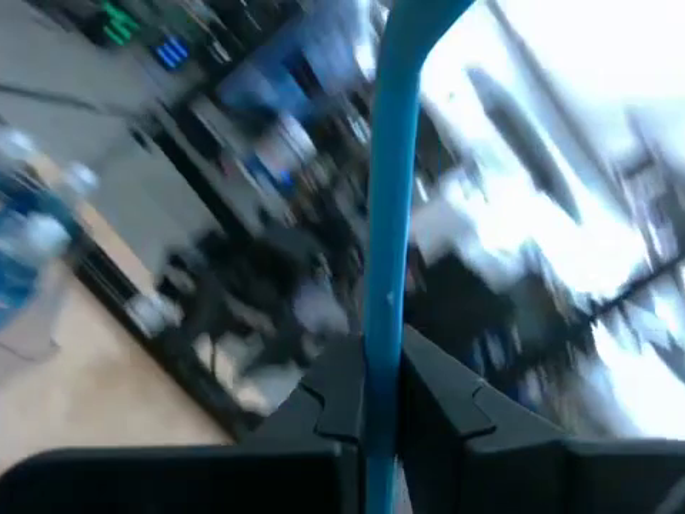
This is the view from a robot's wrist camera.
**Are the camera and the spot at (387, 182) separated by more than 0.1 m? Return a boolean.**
false

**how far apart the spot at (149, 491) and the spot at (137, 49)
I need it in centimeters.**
They're about 492.3 cm apart.

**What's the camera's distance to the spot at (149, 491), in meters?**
Estimated at 0.035 m.

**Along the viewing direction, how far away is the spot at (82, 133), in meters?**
2.944 m or so.

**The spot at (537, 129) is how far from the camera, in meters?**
Its depth is about 3.668 m.

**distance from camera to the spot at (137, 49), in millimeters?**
Approximately 4164 mm.

